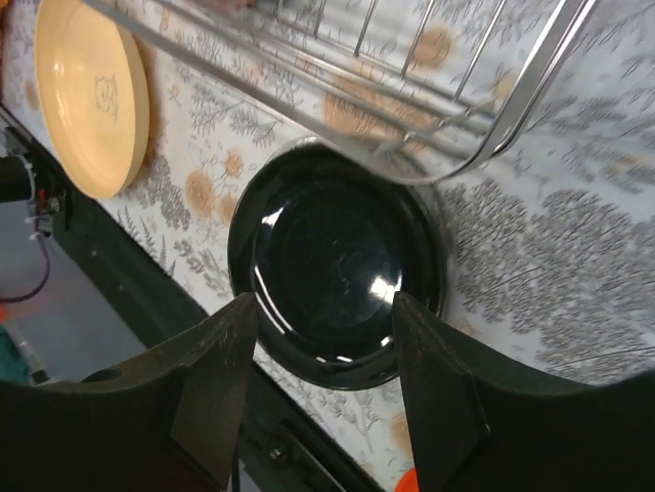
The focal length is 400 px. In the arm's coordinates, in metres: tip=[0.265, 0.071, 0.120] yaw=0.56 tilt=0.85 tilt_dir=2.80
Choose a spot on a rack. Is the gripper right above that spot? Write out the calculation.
Rack: at (463, 132)
Spot straight below the gripper: (412, 257)
Error right in the image ≈ 0.015 m
Error up in the image ≈ 0.064 m
Image right, in the arm's axes = (cos(yaw), sin(yaw)) = (cos(0.56), sin(0.56)) = (0.847, 0.531)
Image up, in the arm's axes = (-sin(yaw), cos(yaw)) = (-0.531, 0.847)
Move = error right · image right + error up · image up = 0.015 · (0.847, 0.531) + 0.064 · (-0.531, 0.847) = (-0.021, 0.062) m
Goal = tip + move = (0.265, 0.071) + (-0.021, 0.062) = (0.244, 0.133) m
Length of the move = √((-0.021)² + 0.062²) = 0.065 m
Lined up (within 0.02 m)? 0.065 ≥ 0.02, so no
